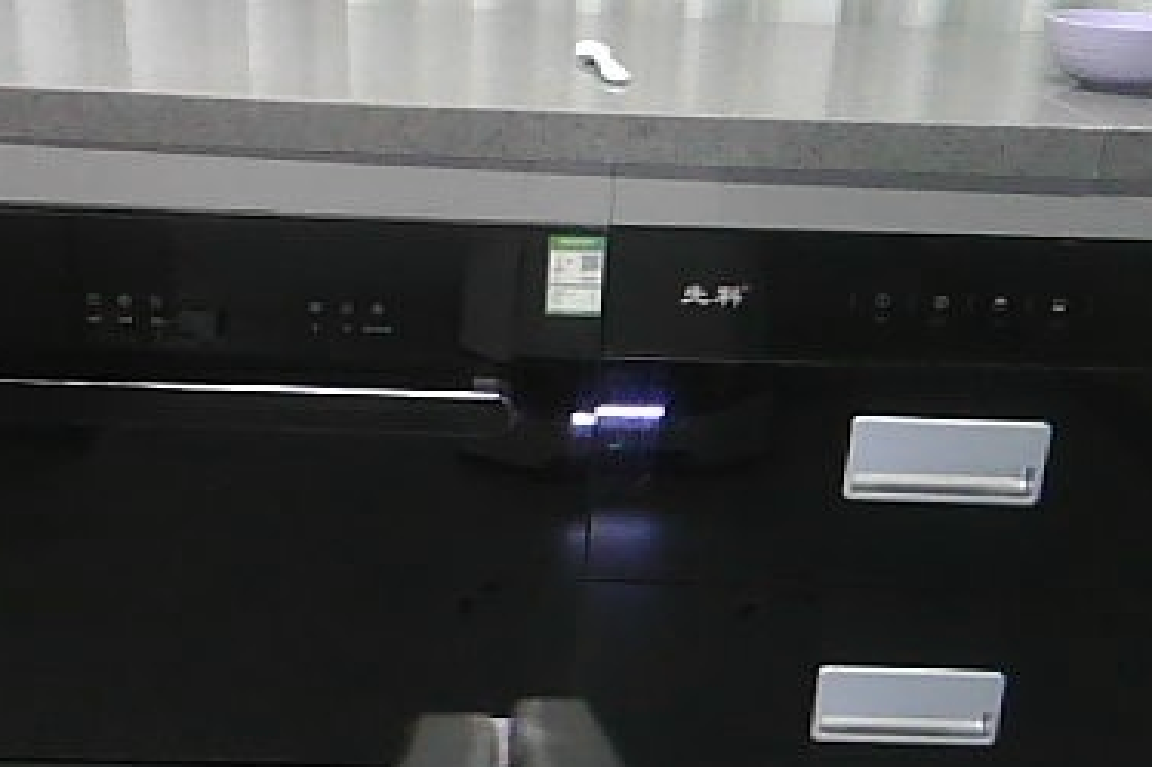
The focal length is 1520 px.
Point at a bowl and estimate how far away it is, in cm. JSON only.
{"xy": [1113, 50], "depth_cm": 127.1}
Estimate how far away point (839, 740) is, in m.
1.36
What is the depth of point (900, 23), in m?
1.72
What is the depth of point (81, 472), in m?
1.24
